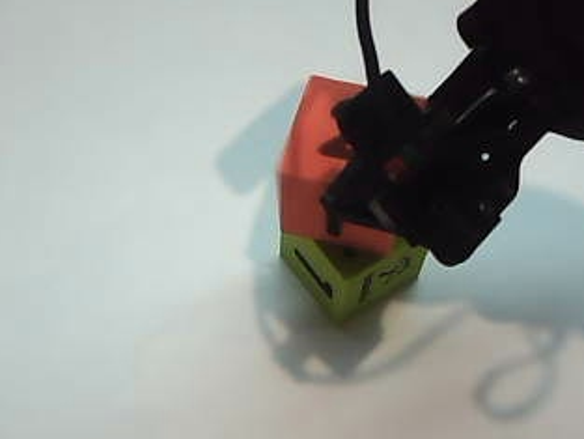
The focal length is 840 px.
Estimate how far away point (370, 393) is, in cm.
40.1
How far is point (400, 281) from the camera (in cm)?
41.3
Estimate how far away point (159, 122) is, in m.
0.481
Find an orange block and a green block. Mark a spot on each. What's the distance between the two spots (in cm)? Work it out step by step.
Orange block: at (318, 155), depth ≈ 34.4 cm
Green block: at (346, 279), depth ≈ 37.5 cm
Gap in the image plane ≈ 5.3 cm
Depth gap = 37.5 - 34.4 = 3.1 cm
Total distance = √(gap in the image plane² + depth gap²) = √(5.3² + 3.1²) = 6.1 cm
